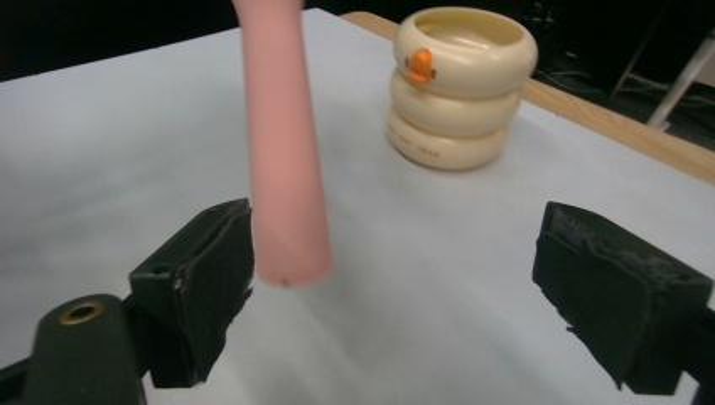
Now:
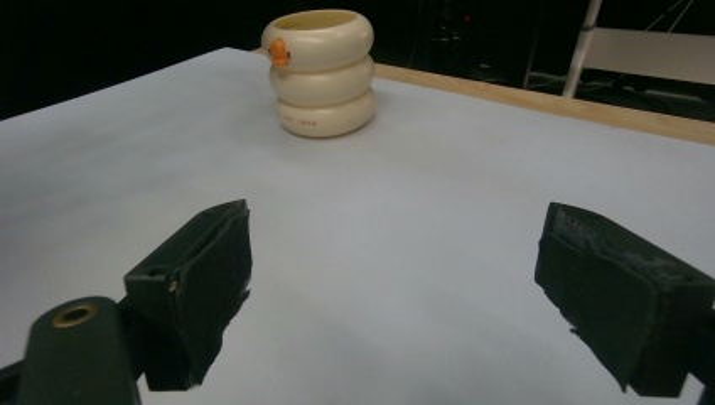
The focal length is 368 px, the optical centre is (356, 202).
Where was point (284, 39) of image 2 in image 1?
[430, 52]
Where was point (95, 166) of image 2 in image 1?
[176, 151]
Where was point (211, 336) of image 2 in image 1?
on the gripper
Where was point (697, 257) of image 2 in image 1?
out of view
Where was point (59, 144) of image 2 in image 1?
[138, 111]
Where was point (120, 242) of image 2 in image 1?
hidden
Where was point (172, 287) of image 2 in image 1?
on the gripper
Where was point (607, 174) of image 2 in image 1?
out of view
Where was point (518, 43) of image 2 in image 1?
[622, 38]
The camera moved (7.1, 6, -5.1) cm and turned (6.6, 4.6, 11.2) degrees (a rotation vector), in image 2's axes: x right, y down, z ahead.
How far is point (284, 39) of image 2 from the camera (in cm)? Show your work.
Match in image 1: (430, 52)
Lens distortion: small
Without the rotation = (430, 52) rotated by (-6.6, -4.6, -11.2) degrees = (373, 92)
Parallax in x = 373 - 284 = 89 px
Pixels from centre = 373 - 356 = 17 px
Depth = (focal length * move right - pixels from centre * move ahead) / parallax = (368 * 7.1 - 17 * (-5.1)) / 89 = (2612.8 - (-86.7)) / 89 = 2699.5 / 89 = 30.3 cm
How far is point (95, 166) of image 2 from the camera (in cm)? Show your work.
Match in image 1: (176, 151)
Lens distortion: small
Without the rotation = (176, 151) rotated by (-6.6, -4.6, -11.2) degrees = (136, 232)
Parallax in y = 232 - 166 = 66 px
Pixels from centre = 232 - 202 = 30 px
Depth = (focal length * move down - pixels from centre * move ahead) / parallax = (368 * 6 - 30 * (-5.1)) / 66 = (2208 - (-153)) / 66 = 2361 / 66 = 35.8 cm
